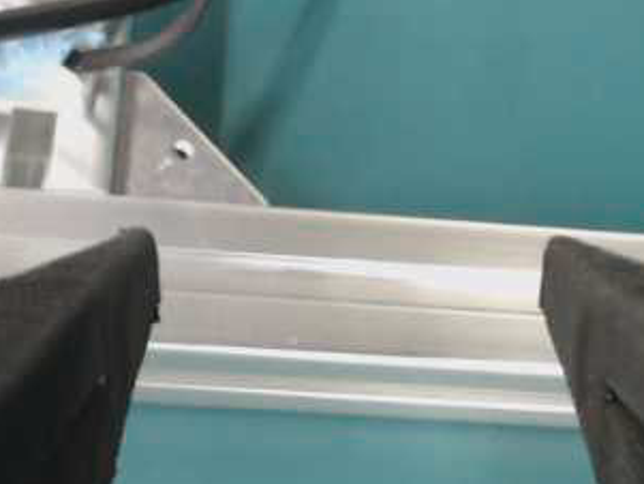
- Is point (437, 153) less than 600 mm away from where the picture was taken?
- Yes.
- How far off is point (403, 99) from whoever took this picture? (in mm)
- Approx. 304 mm.
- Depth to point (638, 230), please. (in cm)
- Approx. 29.8 cm.
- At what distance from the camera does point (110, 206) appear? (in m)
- Approx. 0.250 m.
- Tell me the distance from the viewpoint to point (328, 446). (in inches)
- Approx. 10.5 in.
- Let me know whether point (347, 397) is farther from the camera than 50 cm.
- No.
